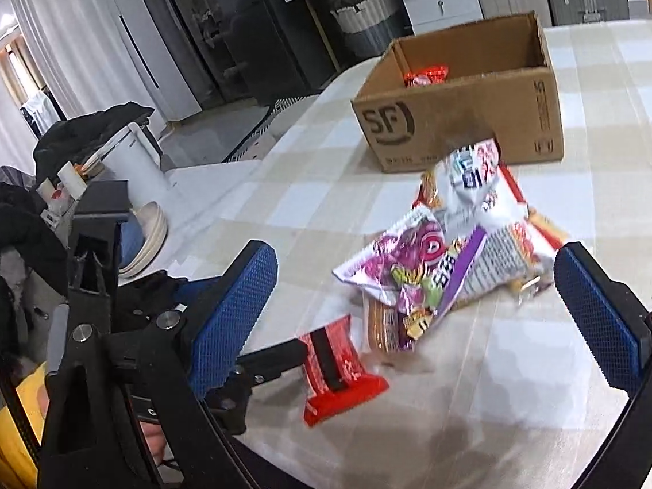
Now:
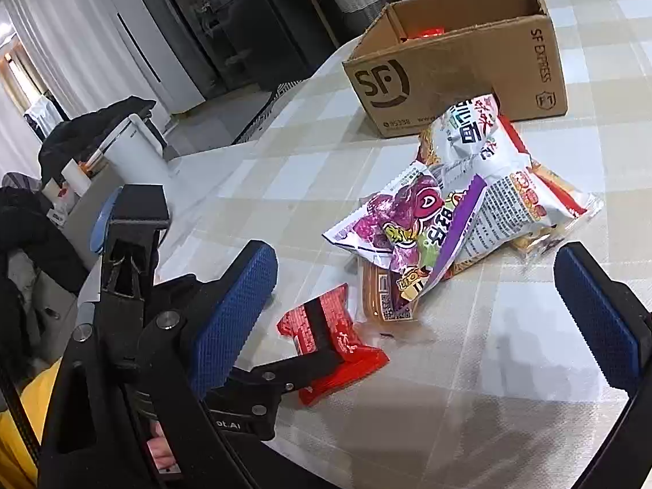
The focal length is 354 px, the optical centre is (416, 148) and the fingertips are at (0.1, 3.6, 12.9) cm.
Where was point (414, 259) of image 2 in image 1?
[419, 300]
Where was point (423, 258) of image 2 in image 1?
[427, 299]
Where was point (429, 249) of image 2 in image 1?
[433, 292]
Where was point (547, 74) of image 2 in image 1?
[546, 124]
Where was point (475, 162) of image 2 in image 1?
[477, 213]
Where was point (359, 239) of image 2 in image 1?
[367, 278]
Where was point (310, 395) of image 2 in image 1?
[314, 416]
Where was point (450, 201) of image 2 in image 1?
[453, 248]
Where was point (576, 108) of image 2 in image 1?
[572, 154]
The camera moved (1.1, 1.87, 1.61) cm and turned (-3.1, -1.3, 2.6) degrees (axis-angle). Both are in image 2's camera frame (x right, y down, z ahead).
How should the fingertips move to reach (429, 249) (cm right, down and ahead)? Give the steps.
Same point in image 1: (433, 292)
Lens distortion: too large to triangulate
Depth by eye ≈ 17.8 cm
Right of the camera = (x − centre x) × depth ÷ focal length = (429 − 416) × 17.8 ÷ 354 = 0.7 cm
Down from the camera = (y − centre y) × depth ÷ focal length = (249 − 148) × 17.8 ÷ 354 = 5.1 cm
From the fingertips = (right, down, depth) − fingertips = (0.7, 5.1, 17.8) − (0.1, 3.6, 12.9) = (0.6, 1.5, 4.9) cm
Between the fingers? no
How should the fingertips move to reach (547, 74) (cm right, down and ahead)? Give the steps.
Same point in image 1: (546, 124)
Lens distortion: too large to triangulate
Depth by eye ≈ 28.0 cm
Right of the camera ≈ 11.0 cm
Down from the camera ≈ -6.2 cm
From the fingertips = (right, down, depth) − fingertips = (11.0, -6.2, 28.0) − (0.1, 3.6, 12.9) = (10.9, -9.8, 15.1) cm
Between the fingers? no
